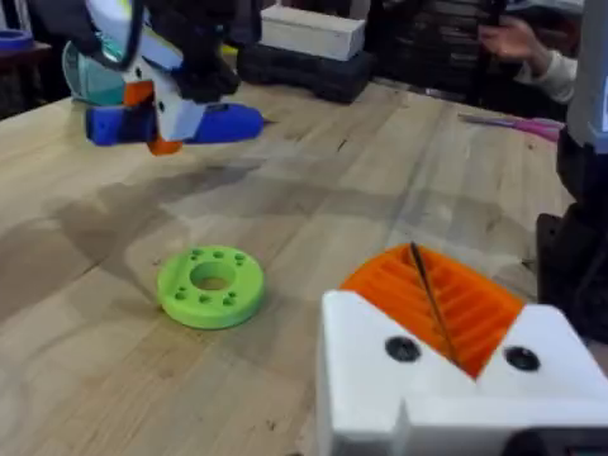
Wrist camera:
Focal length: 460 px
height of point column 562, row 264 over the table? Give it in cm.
Its height is 2.8 cm.
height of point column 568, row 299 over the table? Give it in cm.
It's 1.8 cm up.
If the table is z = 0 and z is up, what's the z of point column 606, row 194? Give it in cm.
It's 11.6 cm up.
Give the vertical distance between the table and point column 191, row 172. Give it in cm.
It's 0.0 cm up.
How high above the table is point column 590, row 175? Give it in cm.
It's 13.0 cm up.
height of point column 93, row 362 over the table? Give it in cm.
It's 0.0 cm up.
